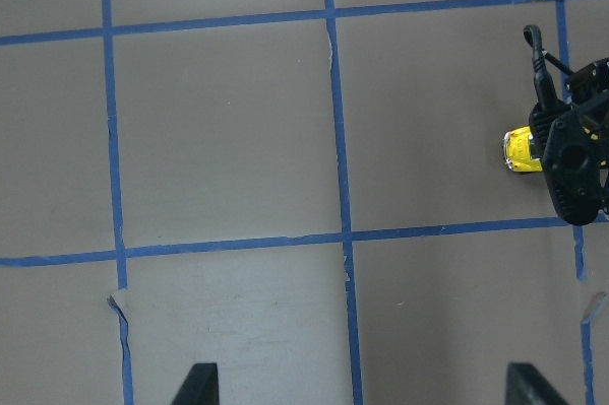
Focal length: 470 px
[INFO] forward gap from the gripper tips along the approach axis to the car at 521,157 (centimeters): 32.2
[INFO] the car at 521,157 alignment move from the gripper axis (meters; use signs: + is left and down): -0.188, -0.072
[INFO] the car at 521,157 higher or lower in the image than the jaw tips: higher
